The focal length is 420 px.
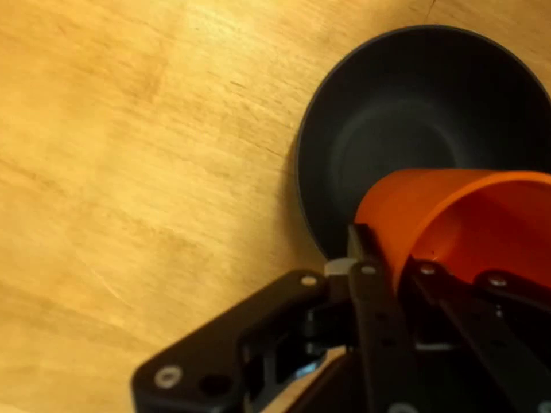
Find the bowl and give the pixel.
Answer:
(429, 75)

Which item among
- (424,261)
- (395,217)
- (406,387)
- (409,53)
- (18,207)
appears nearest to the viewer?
(406,387)

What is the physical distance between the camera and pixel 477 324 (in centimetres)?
9.2

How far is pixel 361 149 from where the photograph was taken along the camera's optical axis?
1.019 feet

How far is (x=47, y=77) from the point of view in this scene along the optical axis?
303mm

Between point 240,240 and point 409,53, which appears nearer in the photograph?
point 409,53

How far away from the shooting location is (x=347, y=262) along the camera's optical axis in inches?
5.83

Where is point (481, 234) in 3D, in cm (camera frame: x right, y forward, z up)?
(10.4, 20.7, -1.4)

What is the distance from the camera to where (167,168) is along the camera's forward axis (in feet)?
1.010

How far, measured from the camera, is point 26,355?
0.307 meters

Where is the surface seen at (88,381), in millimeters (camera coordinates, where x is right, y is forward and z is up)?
(-134, 310, -126)

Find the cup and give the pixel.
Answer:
[406, 201]

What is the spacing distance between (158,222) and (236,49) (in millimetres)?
138

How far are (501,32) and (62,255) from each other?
1.205 feet

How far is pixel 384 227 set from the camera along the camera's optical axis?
15.9 cm

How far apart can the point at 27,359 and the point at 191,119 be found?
0.206 m

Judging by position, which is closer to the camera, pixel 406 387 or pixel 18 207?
pixel 406 387

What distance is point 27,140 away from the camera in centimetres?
30.3

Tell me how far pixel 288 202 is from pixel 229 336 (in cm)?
22.0
